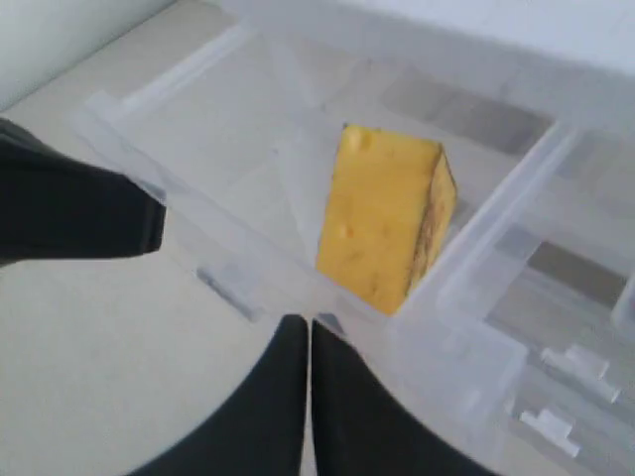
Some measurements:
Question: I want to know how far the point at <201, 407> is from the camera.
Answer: 13.2 in.

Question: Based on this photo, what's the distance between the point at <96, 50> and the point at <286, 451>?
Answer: 31.4 in.

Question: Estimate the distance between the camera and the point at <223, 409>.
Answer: 3.0 in.

